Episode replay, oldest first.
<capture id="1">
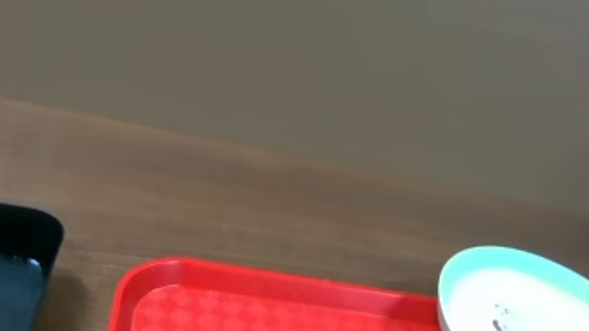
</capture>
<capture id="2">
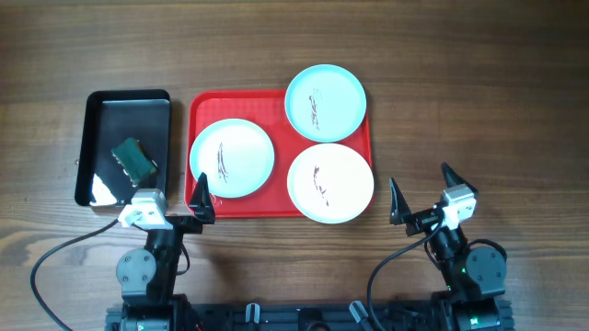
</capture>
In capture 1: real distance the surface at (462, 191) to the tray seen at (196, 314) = 43.2 cm.
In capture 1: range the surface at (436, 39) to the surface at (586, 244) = 29.2 cm.
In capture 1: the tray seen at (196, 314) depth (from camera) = 35.8 cm.
